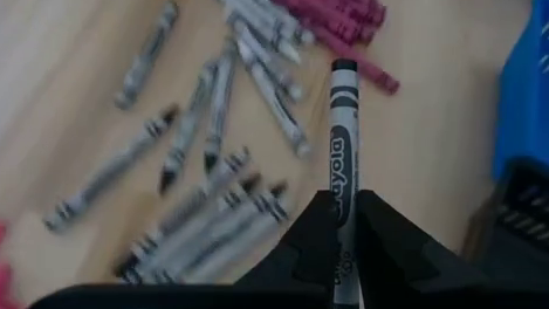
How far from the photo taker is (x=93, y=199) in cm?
21.2

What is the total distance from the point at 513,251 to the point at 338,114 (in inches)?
6.46

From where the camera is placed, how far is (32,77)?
24.0cm

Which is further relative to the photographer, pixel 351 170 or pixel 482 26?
pixel 482 26

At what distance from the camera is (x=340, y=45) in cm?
24.8

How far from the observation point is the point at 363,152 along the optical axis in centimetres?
22.6

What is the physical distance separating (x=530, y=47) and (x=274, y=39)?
15.3 centimetres

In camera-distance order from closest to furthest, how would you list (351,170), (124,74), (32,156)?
(351,170) < (32,156) < (124,74)

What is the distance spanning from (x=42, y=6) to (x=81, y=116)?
9.0 cm

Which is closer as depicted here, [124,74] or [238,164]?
[238,164]

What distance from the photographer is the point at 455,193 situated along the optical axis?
0.22m

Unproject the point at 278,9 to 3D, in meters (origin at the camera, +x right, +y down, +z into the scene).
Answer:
(0.003, -0.099, 0.257)

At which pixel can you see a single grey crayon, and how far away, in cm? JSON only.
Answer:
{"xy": [342, 131], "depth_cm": 10.6}

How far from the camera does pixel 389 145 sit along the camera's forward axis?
0.23m

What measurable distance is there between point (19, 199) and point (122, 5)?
0.14 meters

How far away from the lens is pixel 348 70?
0.357 feet

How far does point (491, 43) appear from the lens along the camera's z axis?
0.26 metres

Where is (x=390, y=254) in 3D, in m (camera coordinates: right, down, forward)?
(0.021, 0.018, 0.068)
